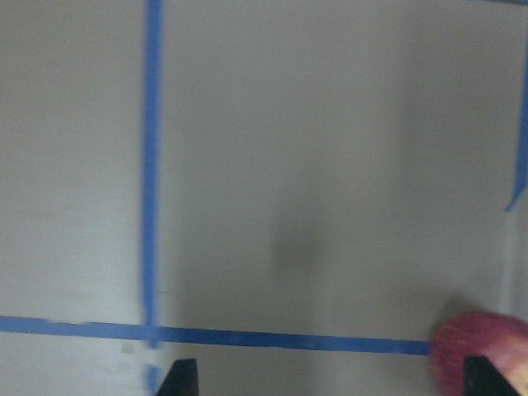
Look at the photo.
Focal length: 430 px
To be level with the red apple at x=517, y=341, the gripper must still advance 13.4 cm.
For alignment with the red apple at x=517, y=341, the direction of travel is right.
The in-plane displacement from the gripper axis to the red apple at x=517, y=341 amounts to 14.2 cm right and 4.7 cm down.
